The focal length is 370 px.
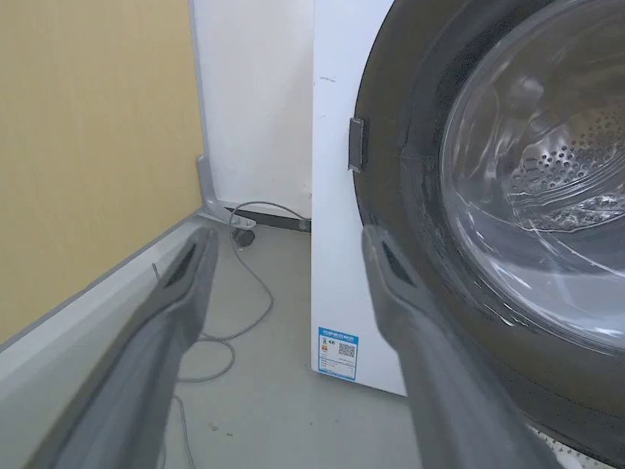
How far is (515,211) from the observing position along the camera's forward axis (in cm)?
46.8

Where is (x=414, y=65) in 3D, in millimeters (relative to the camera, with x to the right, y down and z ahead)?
(102, -171, 362)

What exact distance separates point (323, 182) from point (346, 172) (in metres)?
0.04

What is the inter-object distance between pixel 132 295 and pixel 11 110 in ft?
1.72

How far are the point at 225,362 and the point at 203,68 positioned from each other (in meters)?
0.81

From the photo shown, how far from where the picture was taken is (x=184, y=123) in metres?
1.02

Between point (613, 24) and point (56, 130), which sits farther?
point (56, 130)

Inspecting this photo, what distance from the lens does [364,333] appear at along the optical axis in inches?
23.58

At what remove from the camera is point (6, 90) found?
22.97 inches

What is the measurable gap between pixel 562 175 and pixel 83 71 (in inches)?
33.92

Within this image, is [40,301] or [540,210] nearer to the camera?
[540,210]

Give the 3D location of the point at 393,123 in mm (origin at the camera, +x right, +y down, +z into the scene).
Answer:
(88, -121, 396)

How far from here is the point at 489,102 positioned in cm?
40.8

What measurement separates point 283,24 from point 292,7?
0.153 feet

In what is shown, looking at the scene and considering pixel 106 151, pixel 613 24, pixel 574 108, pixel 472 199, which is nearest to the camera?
pixel 613 24

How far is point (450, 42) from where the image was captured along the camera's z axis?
0.35 m

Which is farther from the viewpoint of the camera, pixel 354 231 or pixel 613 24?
pixel 354 231

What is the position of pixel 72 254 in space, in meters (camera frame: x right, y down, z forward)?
(-0.537, 0.046, 0.789)

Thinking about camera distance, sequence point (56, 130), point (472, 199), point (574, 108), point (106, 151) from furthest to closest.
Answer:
point (106, 151)
point (56, 130)
point (472, 199)
point (574, 108)

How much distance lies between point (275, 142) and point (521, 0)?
2.674ft

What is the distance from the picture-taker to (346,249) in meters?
0.53

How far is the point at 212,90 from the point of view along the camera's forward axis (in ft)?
3.46

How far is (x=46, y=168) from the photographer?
0.69m
